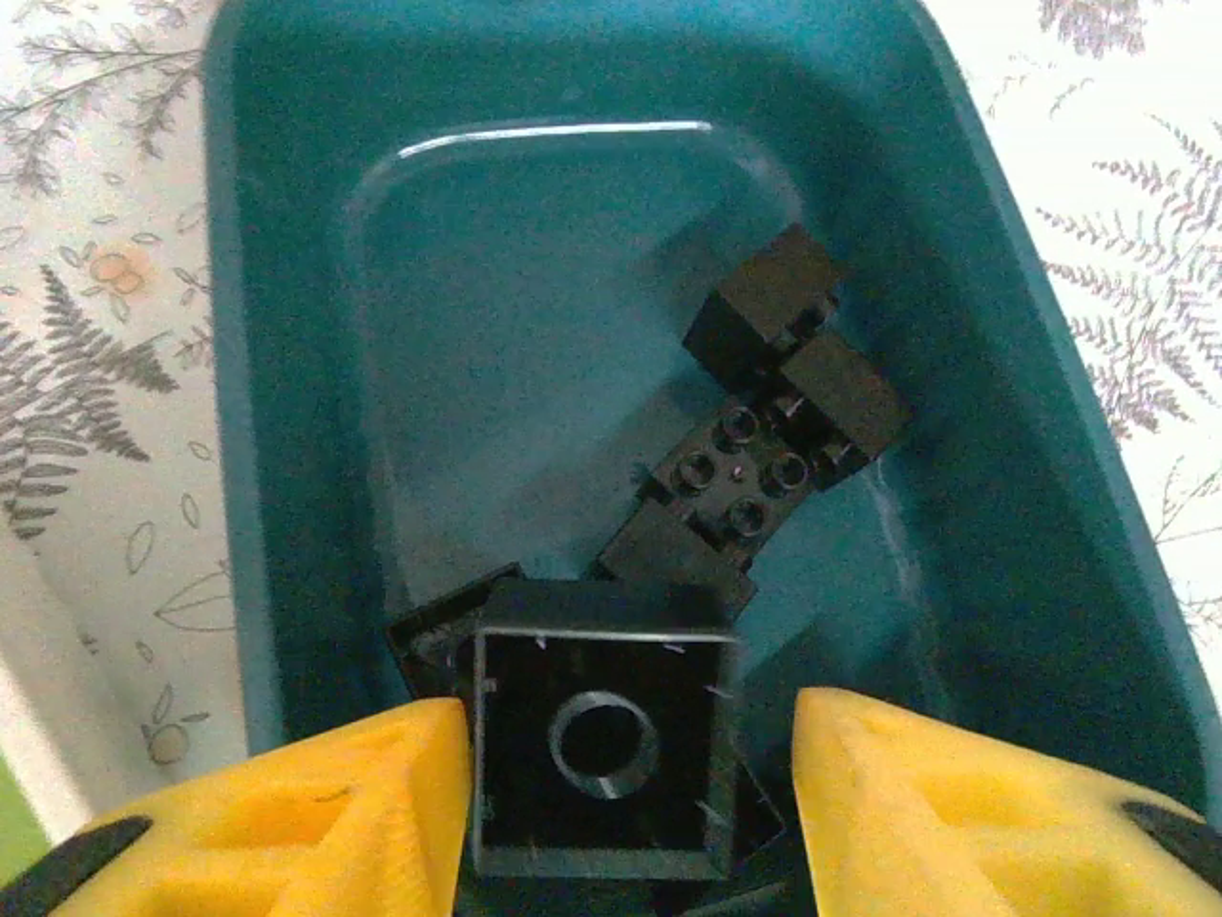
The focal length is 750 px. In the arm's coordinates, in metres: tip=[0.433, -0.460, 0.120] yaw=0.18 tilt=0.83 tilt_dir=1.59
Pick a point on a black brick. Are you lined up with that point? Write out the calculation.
Black brick: at (602, 746)
Spot straight below the gripper: (631, 732)
Error right in the picture ≈ -0.004 m
Error up in the picture ≈ -0.002 m
Picture right, in the arm's axes = (cos(yaw), sin(yaw)) = (cos(0.18), sin(0.18)) = (0.984, 0.179)
Picture up, in the arm's axes = (-sin(yaw), cos(yaw)) = (-0.179, 0.984)
Move = error right · picture right + error up · picture up = -0.004 · (0.984, 0.179) + (-0.002) · (-0.179, 0.984) = (-0.004, -0.003) m
New position = tip + move = (0.433, -0.460) + (-0.004, -0.003) = (0.429, -0.463) m
Length of the move = √((-0.004)² + (-0.003)²) = 0.005 m
Lined up (within 0.02 m)? 0.005 < 0.02, so yes
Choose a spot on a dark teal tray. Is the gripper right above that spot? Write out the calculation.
Dark teal tray: at (287, 383)
Spot straight below the gripper: (631, 732)
Error right in the picture ≈ -0.060 m
Error up in the picture ≈ 0.065 m
Picture right, in the arm's axes = (cos(yaw), sin(yaw)) = (cos(0.18), sin(0.18)) = (0.984, 0.179)
Picture up, in the arm's axes = (-sin(yaw), cos(yaw)) = (-0.179, 0.984)
Move = error right · picture right + error up · picture up = -0.060 · (0.984, 0.179) + 0.065 · (-0.179, 0.984) = (-0.071, 0.053) m
New position = tip + move = (0.433, -0.460) + (-0.071, 0.053) = (0.362, -0.407) m
Length of the move = √((-0.071)² + 0.053²) = 0.089 m
Lined up (within 0.02 m)? 0.089 ≥ 0.02, so no
